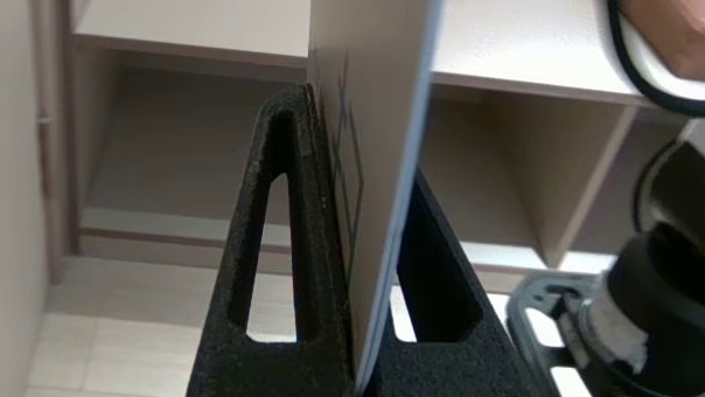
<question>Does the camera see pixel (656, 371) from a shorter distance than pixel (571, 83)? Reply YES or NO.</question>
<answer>YES.</answer>
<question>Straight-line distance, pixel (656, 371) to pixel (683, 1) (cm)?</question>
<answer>My estimate is 82.8 cm.</answer>
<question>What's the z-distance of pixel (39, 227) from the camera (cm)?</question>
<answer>That's 96.1 cm.</answer>
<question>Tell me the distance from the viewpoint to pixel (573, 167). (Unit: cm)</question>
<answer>126.4 cm from the camera.</answer>
